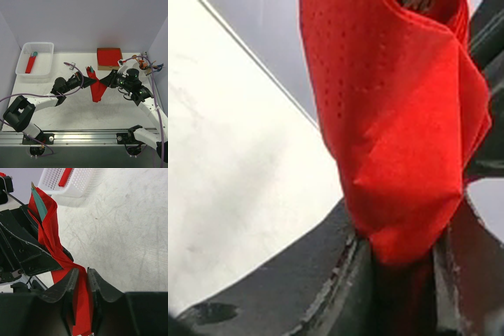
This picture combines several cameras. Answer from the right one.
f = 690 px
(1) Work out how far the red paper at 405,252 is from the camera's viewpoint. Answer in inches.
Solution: 4.2 in
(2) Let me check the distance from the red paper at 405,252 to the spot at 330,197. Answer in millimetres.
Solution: 538 mm
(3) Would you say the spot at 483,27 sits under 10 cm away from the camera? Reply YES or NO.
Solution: NO
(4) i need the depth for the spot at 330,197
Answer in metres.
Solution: 0.645 m
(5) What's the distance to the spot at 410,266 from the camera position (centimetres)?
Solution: 10.8 cm
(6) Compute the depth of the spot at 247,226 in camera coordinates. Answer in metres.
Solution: 0.538 m
